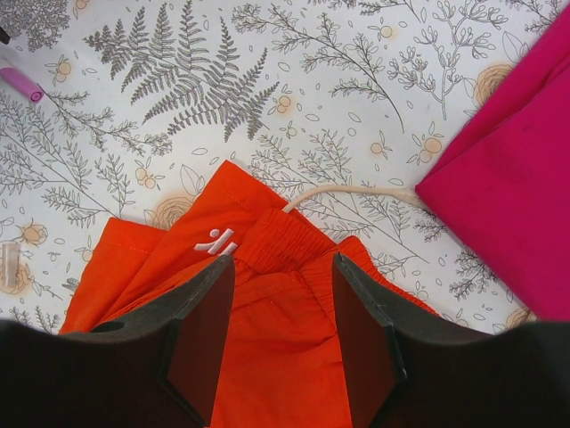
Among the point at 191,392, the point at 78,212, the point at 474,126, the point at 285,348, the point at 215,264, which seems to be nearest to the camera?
the point at 191,392

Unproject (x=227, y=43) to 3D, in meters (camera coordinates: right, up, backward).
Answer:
(-0.045, 0.136, -0.271)

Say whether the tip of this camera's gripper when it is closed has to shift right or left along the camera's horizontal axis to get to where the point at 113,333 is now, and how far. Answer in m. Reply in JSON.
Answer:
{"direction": "left", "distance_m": 0.032}

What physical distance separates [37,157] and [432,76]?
0.315 metres

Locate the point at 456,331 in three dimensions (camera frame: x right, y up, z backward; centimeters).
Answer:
(3.5, -2.3, -7.1)

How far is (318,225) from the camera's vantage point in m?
0.267

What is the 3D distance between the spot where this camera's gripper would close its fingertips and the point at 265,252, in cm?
9.0

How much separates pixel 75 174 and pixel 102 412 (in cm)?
27.1

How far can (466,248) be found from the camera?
262mm

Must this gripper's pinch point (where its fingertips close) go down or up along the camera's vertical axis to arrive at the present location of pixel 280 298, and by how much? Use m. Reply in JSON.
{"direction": "down", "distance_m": 0.034}

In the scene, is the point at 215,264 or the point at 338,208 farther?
the point at 338,208

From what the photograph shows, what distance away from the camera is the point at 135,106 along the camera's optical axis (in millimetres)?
273

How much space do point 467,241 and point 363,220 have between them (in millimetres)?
74

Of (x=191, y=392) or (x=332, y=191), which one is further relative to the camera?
(x=332, y=191)

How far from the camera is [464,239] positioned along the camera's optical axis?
248 mm

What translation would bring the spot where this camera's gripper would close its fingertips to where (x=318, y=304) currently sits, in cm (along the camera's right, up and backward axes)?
(2.3, -3.8, -8.2)

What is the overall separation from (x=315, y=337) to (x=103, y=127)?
226 mm

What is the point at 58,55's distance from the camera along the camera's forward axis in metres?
0.276

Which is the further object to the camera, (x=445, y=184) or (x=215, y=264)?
(x=445, y=184)

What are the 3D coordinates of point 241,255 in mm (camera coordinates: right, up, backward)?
(-29, -25, -233)

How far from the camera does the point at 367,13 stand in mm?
266

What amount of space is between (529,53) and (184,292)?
0.294m

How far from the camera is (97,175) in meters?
0.274

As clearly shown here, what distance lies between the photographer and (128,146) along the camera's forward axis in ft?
0.897

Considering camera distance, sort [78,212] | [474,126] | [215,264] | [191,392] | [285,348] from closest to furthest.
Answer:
1. [191,392]
2. [215,264]
3. [285,348]
4. [474,126]
5. [78,212]

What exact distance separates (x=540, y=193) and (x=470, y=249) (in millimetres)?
58

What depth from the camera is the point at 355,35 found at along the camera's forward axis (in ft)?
0.875
